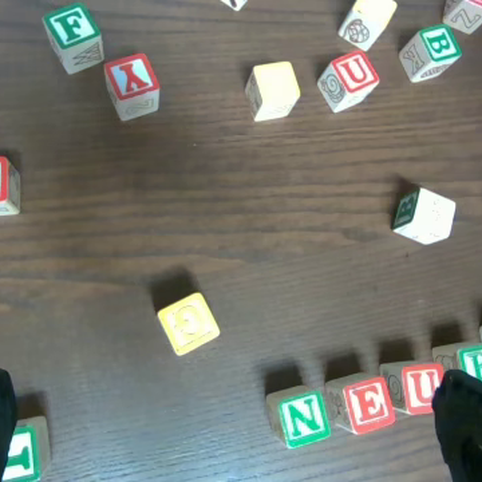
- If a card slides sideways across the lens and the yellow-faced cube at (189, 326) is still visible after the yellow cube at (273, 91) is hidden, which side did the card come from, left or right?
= right
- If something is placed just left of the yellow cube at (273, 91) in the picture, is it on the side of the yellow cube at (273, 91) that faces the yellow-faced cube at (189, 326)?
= yes
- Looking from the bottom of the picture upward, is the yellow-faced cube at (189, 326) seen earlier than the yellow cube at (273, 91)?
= yes
